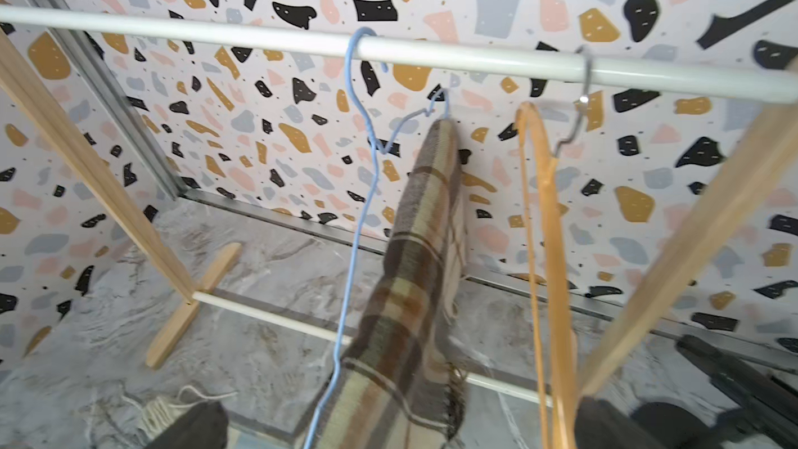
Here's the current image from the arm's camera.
depth at the cloth at column 395, row 409: 14 inches
left or right the cloth at column 395, row 409: left
